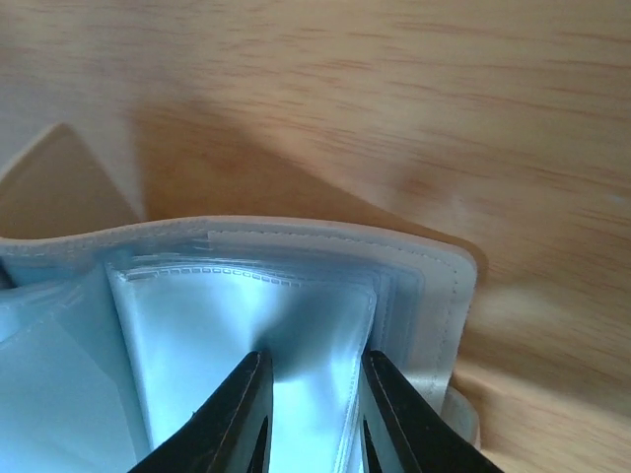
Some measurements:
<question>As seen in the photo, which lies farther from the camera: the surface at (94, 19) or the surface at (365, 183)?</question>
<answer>surface at (94, 19)</answer>
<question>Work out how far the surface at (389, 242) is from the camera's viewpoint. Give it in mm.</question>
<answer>79</answer>
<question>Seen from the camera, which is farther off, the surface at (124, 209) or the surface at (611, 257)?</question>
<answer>surface at (124, 209)</answer>
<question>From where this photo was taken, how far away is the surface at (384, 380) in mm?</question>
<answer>74</answer>
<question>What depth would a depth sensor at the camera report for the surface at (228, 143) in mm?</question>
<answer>97</answer>
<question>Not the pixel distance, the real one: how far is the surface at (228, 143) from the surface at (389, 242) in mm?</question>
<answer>48</answer>
